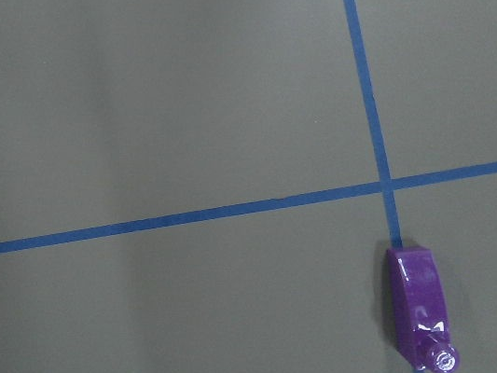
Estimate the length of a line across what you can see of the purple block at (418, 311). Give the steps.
Real size ≈ 4.5 cm
Endpoints: (394, 317), (445, 305)
Apparent size = sqrt((445 - 394)^2 + (317 - 305)^2) = 52 px
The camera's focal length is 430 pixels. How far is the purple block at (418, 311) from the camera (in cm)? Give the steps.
Distance = focal length * real size / apparent size = 430 * 4.5 / 52 = 37.2 cm
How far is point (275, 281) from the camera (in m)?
0.401
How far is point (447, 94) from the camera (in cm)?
39.3
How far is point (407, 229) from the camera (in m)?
0.395
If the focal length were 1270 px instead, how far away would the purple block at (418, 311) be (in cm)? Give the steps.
Distance = focal length * real size / apparent size = 1270 * 4.5 / 52 = 109.9 cm
